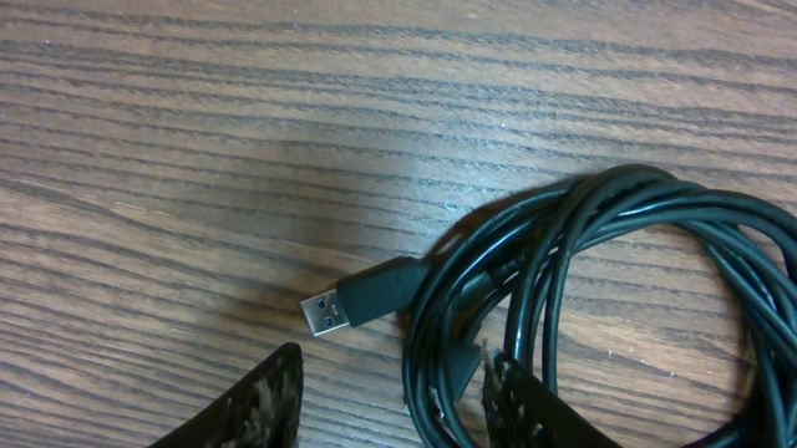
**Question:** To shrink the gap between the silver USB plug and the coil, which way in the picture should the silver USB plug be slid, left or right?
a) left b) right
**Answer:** b

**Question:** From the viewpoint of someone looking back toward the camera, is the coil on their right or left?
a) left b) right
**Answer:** a

